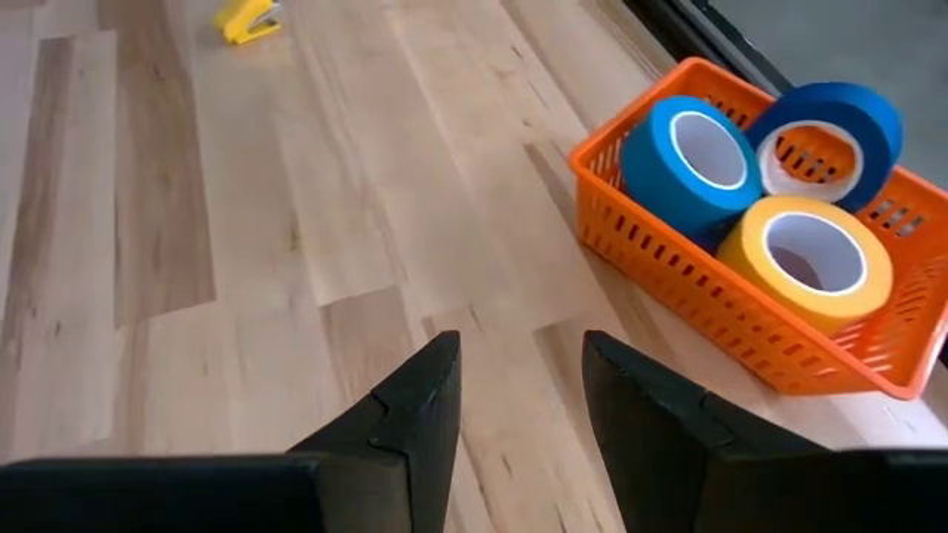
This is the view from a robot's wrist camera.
Keeping the gripper fixed, to line up with it the orange basket located at (880, 354) would have to be pushed in this view to the left.
versus the yellow stapler, the orange basket located at (880, 354) in camera depth: closer
Carrying the orange basket located at (880, 354) to the yellow stapler means a horizontal move to the left in the frame.
The vertical direction in the image that takes the gripper away from the yellow stapler is down.
the on-screen vertical direction for getting the orange basket located at (880, 354) to the yellow stapler is up
